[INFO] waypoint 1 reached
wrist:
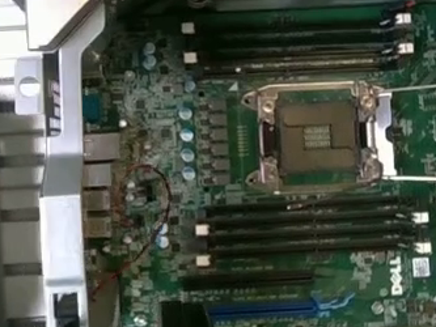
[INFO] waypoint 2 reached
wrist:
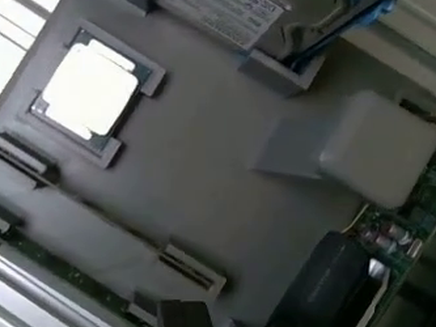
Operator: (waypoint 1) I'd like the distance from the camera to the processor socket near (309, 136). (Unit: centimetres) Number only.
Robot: 37.5
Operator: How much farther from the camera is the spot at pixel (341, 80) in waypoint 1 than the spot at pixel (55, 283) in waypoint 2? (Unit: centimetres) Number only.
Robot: 10.1
